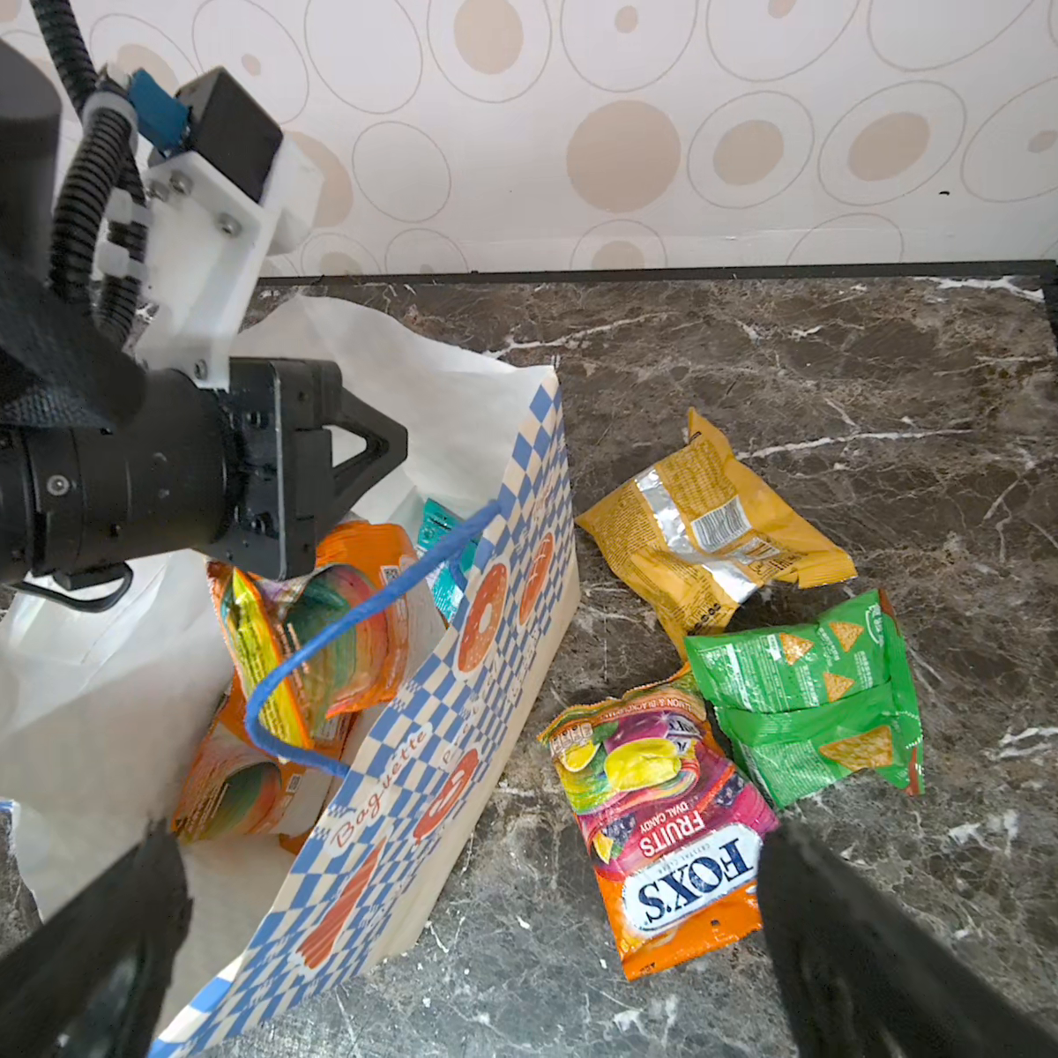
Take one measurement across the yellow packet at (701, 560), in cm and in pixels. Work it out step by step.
Physical size ~ 12.8 cm
Edges: (653, 607), (773, 492)
Size in the image = sqrt((773 - 653)**2 + (607 - 492)**2) = 166 px
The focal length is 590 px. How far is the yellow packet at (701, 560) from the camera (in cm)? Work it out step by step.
Depth = focal length * physical size / size in the image = 590 * 12.8 / 166 = 45.5 cm
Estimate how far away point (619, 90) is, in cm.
51.2
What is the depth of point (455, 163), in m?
0.597
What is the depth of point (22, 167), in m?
0.107
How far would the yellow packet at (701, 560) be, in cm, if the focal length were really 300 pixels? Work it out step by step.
Depth = focal length * physical size / size in the image = 300 * 12.8 / 166 = 23.1 cm
